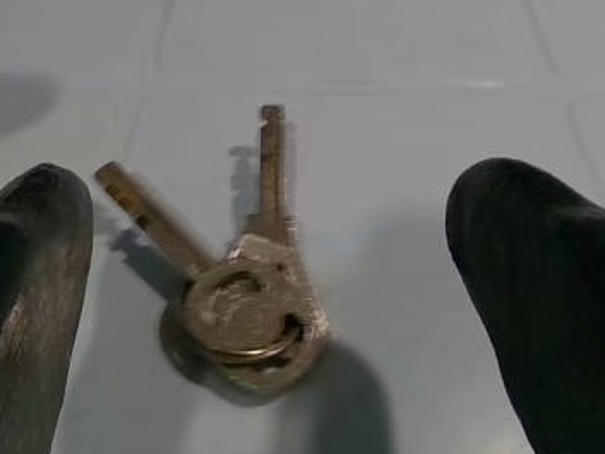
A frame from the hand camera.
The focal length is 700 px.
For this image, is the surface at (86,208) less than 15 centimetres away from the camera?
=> Yes.
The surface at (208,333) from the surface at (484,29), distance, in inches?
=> The vector from the surface at (208,333) to the surface at (484,29) has a length of 5.1 inches.
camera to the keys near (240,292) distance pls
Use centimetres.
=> The keys near (240,292) is at a depth of 11.7 centimetres.
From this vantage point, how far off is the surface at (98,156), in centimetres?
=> The surface at (98,156) appears at a camera distance of 14.0 centimetres.
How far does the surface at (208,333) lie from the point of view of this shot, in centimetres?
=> The surface at (208,333) is at a depth of 11.1 centimetres.
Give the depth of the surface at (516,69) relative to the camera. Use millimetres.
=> The surface at (516,69) lies at roughly 186 millimetres from the camera.
